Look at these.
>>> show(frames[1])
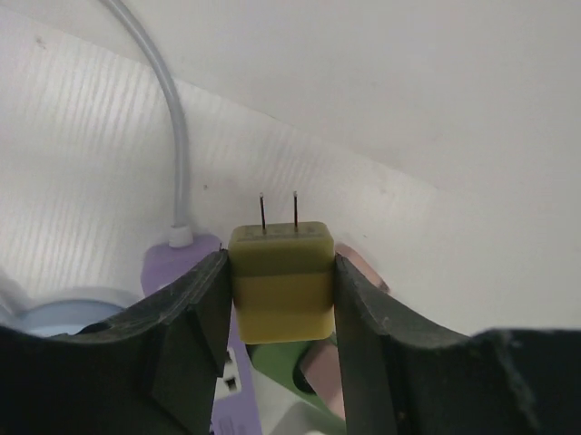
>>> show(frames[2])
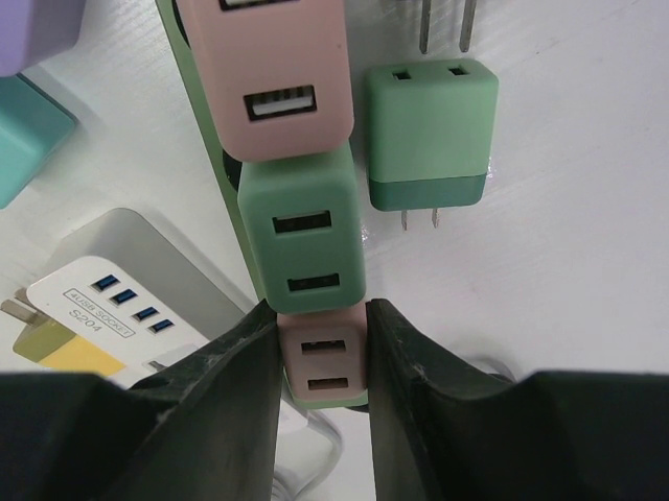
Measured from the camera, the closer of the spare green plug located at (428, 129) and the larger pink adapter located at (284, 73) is the larger pink adapter.
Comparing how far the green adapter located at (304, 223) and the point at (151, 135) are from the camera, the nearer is the green adapter located at (304, 223).
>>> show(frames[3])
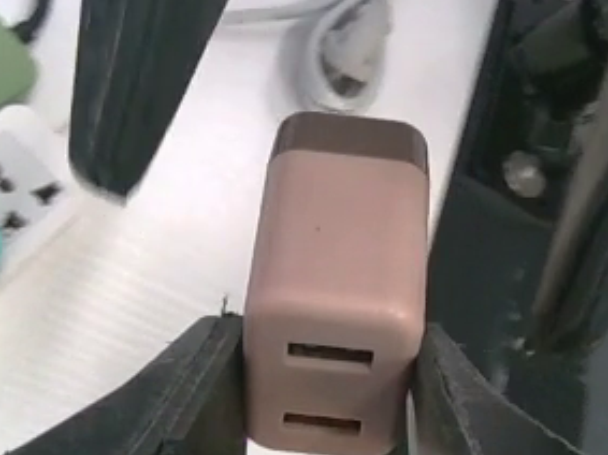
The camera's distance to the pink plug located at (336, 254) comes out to 123 millimeters.
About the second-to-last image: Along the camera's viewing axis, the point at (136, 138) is 148 millimeters out.
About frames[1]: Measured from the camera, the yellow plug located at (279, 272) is 135 millimeters away.
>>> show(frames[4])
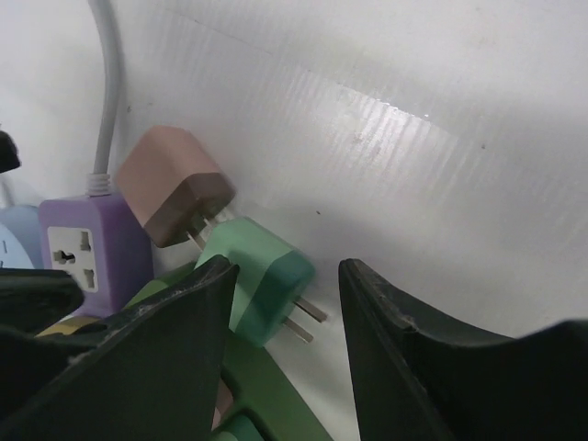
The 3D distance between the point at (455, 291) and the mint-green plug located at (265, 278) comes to 78 millimeters.
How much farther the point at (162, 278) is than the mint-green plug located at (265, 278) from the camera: 24 millimeters.
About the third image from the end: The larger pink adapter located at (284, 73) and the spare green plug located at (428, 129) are 63 millimeters apart.
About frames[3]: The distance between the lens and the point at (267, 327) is 119 millimeters.
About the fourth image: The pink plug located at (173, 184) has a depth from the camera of 158 millimeters.
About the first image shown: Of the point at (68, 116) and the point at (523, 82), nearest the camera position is the point at (68, 116).
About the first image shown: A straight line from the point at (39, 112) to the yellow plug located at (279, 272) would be 158 millimeters long.
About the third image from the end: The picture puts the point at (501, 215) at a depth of 174 millimeters.
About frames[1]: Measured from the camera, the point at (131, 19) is 186 millimeters away.
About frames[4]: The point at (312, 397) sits 179 millimeters from the camera.
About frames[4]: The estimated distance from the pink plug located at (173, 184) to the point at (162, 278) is 48 millimeters.
